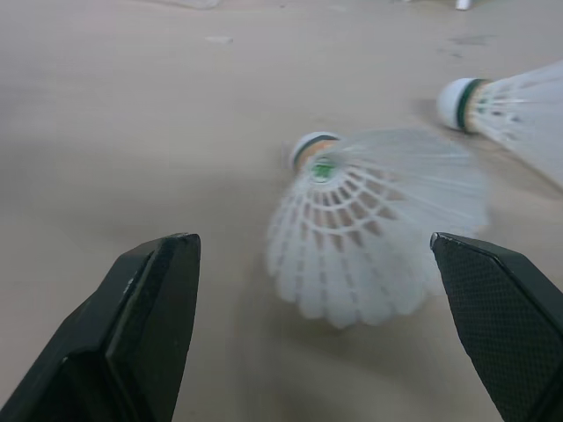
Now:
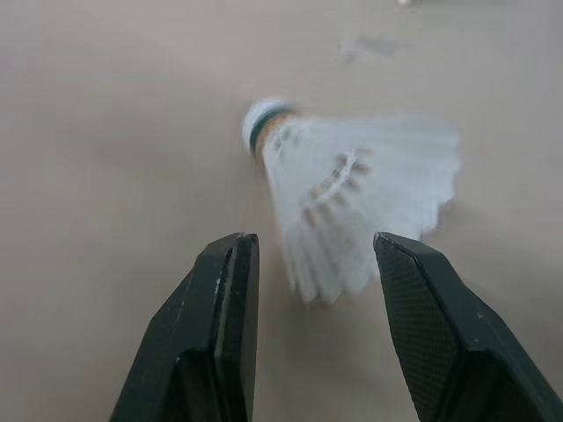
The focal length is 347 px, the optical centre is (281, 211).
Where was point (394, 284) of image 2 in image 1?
on the gripper
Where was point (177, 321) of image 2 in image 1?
on the gripper
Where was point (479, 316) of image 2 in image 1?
on the gripper
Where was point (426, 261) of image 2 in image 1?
on the gripper
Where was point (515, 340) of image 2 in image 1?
on the gripper
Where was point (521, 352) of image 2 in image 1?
on the gripper
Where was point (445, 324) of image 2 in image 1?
on the gripper
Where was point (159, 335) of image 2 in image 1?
on the gripper
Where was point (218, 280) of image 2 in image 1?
on the gripper
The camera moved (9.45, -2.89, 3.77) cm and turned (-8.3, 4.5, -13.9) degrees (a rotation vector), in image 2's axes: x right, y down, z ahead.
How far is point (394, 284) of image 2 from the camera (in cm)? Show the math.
Same point in image 1: it moves with the camera, so can't triangulate
Depth by eye ≈ 8.3 cm
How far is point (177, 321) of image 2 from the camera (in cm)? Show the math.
Same point in image 1: it moves with the camera, so can't triangulate
Depth by eye ≈ 6.1 cm
